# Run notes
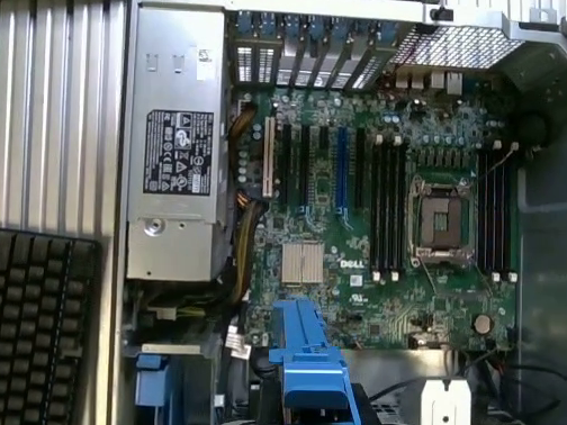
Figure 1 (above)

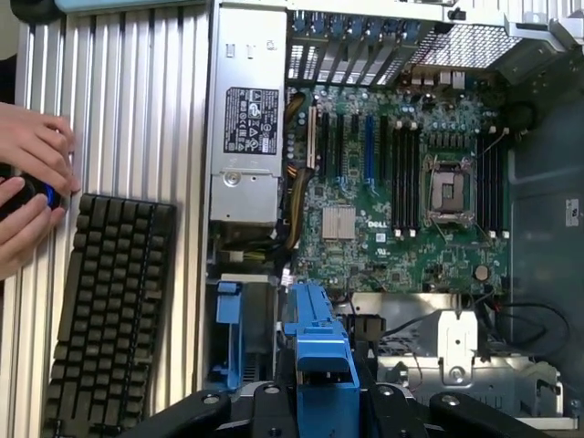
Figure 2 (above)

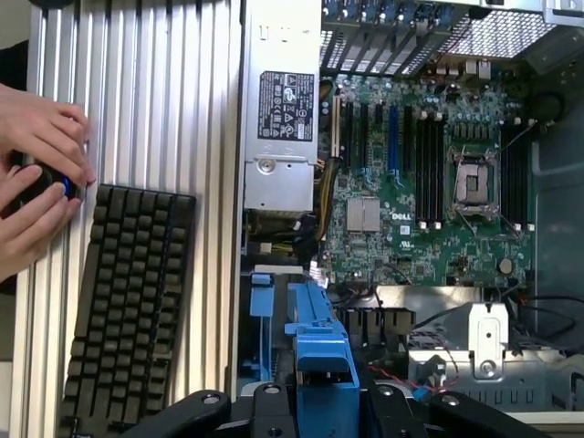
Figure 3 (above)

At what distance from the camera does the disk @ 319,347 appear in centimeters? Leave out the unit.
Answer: 11.1
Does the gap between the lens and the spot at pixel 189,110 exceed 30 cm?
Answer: yep
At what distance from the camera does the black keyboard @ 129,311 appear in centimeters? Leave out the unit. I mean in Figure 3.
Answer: 44.0
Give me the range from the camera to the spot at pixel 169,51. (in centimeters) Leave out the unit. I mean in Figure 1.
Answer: 34.0
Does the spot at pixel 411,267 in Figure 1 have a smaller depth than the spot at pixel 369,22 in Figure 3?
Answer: nope
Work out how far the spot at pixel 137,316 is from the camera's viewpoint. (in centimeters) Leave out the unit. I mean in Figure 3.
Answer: 44.4
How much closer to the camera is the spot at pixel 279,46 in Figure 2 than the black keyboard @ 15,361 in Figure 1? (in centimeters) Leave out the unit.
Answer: 9.3
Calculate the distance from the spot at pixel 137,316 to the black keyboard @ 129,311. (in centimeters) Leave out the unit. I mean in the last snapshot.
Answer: 1.2
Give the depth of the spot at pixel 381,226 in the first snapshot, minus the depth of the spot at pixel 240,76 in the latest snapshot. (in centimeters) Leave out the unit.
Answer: 16.4
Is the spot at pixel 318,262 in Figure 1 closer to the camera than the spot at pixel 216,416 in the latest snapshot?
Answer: nope
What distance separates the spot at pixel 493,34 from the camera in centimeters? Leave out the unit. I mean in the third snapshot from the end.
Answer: 37.4
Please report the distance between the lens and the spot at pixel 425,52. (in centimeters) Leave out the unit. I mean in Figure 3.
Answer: 42.9
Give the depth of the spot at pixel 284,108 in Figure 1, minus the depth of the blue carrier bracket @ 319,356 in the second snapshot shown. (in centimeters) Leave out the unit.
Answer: 39.0
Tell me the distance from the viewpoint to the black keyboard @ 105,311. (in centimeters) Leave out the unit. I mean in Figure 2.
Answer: 46.1
